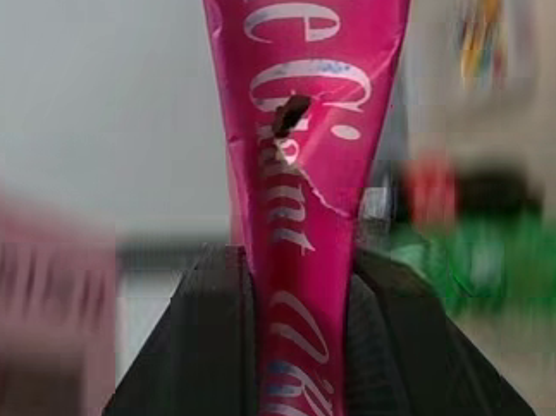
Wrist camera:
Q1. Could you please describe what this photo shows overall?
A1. A bright pink strip of packaging with white decorative lettering hangs down the middle of the view, with a small dark torn hole and a crease in it. Dark gripper fingers are at the bottom on either side of it. The background is very blurry, with a pale grey surface, a pink slatted object on the left, and green and red items on the right.

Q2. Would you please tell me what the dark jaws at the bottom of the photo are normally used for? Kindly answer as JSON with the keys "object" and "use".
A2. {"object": "gripper jaws", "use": "grasping and holding objects"}

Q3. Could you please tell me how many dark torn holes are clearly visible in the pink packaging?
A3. One hole

Q4. What is the distance between point x=262, y=129 and point x=233, y=133, measured point to point? (Unit: cm)
A4. Approximately 0.4 centimeters

Q5. Point x=345, y=246 is how far from the camera? (Unit: cm)
A5. Approximately 8.2 centimeters

Q6. Which is farther away in this picture, point x=472, y=244 or point x=427, y=310?
A6. Point x=472, y=244

Q7. How far into the scene is the lettering near x=315, y=24, counting from the camera? (Unit: cm)
A7. Approximately 8.6 centimeters

